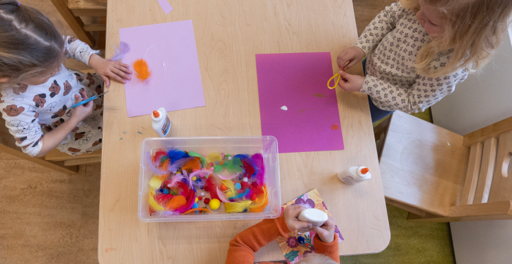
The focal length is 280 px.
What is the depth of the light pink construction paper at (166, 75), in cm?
97.1
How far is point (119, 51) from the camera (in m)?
0.973
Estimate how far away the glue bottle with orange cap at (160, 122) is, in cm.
81.4
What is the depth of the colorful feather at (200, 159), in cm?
86.6
